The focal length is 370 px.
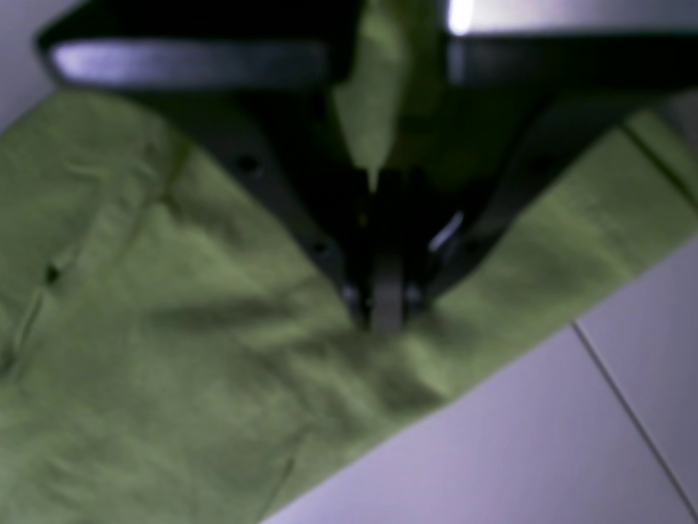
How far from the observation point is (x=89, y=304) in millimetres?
142

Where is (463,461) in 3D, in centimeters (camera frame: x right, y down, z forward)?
(3.6, 6.3, 11.8)

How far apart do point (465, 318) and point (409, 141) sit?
0.190ft

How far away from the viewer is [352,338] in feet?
0.409

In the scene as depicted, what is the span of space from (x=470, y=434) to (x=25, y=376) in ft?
0.502

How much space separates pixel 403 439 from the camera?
0.122 m

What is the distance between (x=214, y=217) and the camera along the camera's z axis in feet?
0.421

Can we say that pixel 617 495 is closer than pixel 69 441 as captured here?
Yes

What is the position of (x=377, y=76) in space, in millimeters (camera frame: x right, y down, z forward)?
(8, -54, 110)

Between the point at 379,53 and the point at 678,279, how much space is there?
4.16 inches

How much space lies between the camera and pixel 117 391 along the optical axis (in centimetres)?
14.2

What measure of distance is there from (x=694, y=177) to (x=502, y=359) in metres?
0.071

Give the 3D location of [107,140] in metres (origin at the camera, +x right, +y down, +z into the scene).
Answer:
(-0.076, -0.039, 0.135)

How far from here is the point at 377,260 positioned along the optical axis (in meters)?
0.090

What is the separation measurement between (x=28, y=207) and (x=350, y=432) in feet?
0.429

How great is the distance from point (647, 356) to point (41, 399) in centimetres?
19.7

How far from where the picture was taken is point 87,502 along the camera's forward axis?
5.99 inches

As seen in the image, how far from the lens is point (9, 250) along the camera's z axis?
14.6cm

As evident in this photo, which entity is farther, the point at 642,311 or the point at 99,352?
the point at 99,352

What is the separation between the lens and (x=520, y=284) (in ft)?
0.356

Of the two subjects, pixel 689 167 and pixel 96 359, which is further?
pixel 96 359
